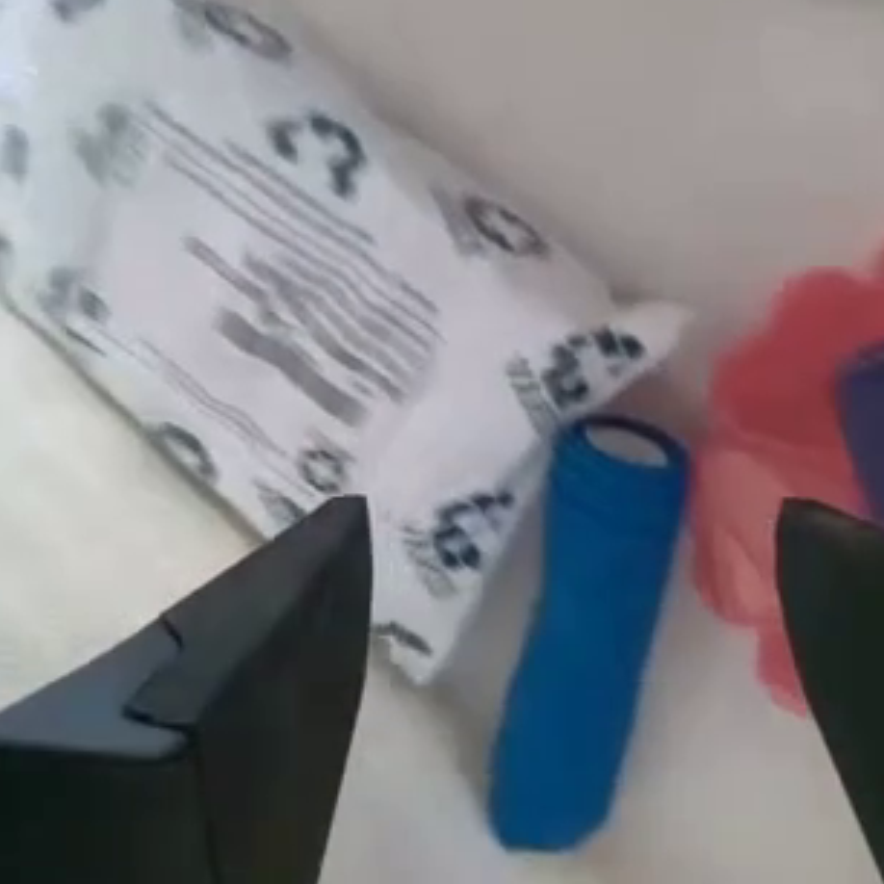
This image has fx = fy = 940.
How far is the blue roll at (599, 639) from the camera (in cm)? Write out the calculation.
Real span ≈ 2.8 cm
Opposite edges: (532, 625), (648, 649)
Span in pixels = √((648 − 532)² + (649 − 625)²) = 118 px
Distance = focal length × real span / span in pixels = 940 × 2.8 / 118 = 22.3 cm
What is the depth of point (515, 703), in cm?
23.6
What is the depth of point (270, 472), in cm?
23.3
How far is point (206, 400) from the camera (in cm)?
23.5
